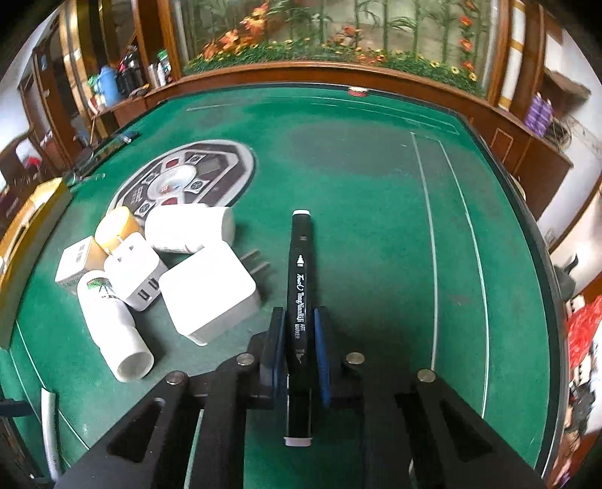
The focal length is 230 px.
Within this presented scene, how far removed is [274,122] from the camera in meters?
0.291

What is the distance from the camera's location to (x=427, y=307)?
12.6cm

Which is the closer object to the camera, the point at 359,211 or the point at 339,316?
the point at 339,316

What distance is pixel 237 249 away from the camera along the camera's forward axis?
0.158m

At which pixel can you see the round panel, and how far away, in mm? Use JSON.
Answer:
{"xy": [211, 166], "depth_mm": 226}

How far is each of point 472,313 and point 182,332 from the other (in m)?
0.175

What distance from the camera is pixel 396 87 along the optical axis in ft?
2.662

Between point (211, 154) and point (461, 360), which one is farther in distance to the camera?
point (211, 154)

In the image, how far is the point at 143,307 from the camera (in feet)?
0.420

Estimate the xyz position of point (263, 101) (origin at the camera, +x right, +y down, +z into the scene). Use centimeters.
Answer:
(-7.0, -28.7, 36.6)

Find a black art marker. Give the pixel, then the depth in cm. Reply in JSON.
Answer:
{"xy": [300, 271], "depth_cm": 13.2}

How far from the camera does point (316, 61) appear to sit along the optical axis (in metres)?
0.848

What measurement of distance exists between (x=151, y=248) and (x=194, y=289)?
0.049m

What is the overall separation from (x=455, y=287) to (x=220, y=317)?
0.487 ft

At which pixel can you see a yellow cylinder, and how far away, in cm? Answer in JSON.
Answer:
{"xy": [117, 226], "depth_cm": 13.5}

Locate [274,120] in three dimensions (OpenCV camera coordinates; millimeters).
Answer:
(-37, -194, 297)

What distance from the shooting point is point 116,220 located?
13.8cm

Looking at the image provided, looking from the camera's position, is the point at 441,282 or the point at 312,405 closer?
the point at 312,405

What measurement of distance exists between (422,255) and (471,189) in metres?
0.133

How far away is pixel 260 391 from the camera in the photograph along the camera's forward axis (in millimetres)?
63
